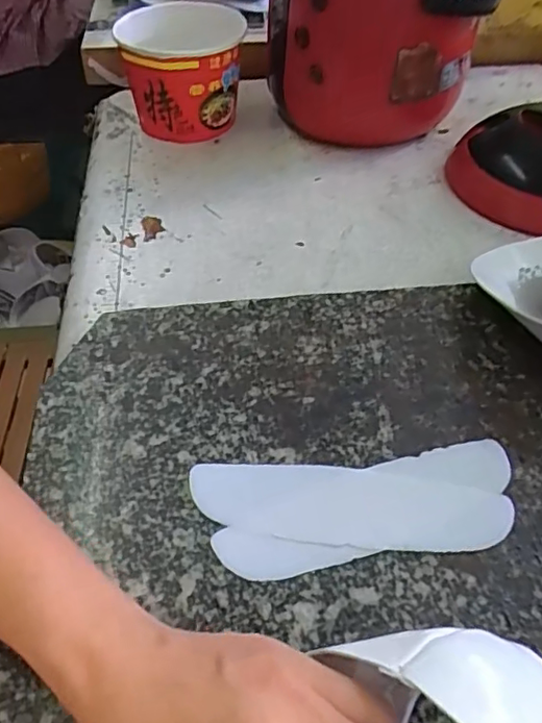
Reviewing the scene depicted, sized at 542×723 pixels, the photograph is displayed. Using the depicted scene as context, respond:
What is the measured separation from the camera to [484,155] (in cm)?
51.4

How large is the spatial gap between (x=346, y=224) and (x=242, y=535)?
284 millimetres

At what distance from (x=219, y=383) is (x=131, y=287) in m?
0.128

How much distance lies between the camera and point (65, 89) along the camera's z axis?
3.138 ft

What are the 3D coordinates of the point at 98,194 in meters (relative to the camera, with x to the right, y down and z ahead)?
(-0.155, -0.149, 0.523)

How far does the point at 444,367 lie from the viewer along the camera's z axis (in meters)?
0.373

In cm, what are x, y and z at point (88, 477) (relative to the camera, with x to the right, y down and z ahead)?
(-10.0, 6.4, 32.0)

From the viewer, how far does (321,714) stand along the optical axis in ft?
0.664

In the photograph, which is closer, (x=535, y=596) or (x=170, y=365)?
(x=535, y=596)

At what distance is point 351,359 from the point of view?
1.232 feet

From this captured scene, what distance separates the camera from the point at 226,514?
30.7 centimetres

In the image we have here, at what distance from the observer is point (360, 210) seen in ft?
1.654

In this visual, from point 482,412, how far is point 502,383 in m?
0.025

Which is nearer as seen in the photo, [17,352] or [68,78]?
[17,352]

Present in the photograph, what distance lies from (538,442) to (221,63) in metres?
0.397

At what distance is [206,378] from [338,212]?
215mm

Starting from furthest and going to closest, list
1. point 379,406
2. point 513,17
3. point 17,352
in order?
point 17,352 → point 513,17 → point 379,406

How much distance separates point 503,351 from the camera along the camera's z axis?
381 millimetres

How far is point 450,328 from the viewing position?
1.295ft

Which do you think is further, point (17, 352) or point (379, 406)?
point (17, 352)

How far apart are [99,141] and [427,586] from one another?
498 millimetres

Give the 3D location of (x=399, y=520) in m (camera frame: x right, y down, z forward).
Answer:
(0.064, 0.080, 0.306)

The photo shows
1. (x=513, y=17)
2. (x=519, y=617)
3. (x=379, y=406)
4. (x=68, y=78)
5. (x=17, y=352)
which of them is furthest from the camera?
(x=68, y=78)
